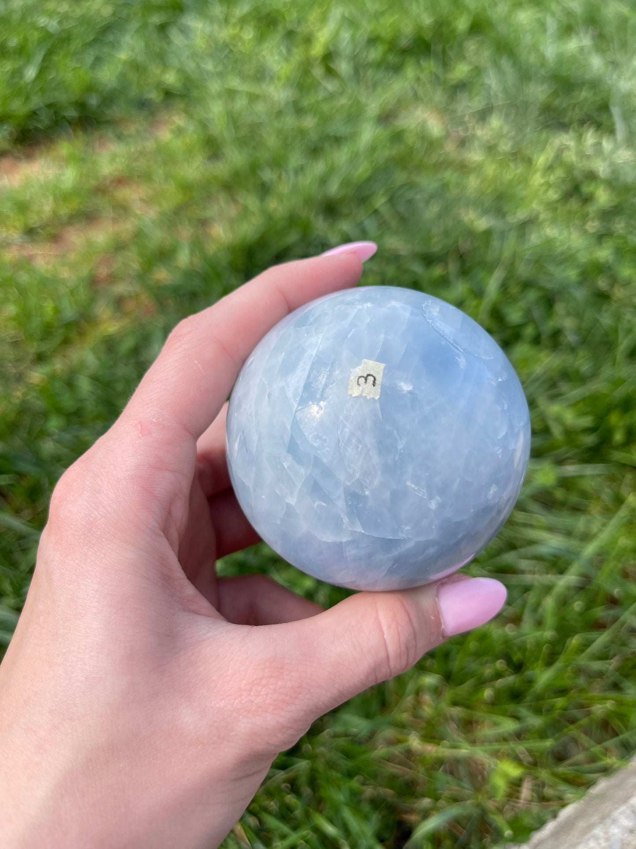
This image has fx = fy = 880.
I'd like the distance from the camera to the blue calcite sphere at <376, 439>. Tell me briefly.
8.0 in.

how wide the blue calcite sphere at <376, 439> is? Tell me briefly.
I'd put it at 2.8 in.

